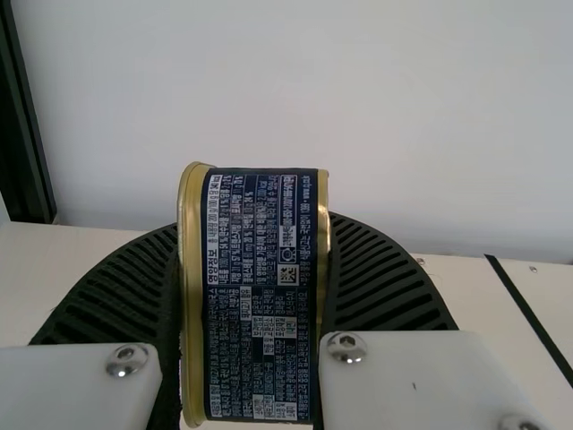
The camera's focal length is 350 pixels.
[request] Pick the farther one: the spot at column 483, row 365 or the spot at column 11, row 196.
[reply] The spot at column 11, row 196
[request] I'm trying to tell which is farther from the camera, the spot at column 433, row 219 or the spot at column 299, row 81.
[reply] The spot at column 433, row 219
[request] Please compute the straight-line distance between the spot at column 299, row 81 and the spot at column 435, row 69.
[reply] 168 mm
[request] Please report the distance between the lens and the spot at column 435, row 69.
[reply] 422 mm
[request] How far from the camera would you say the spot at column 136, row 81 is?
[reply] 383 mm
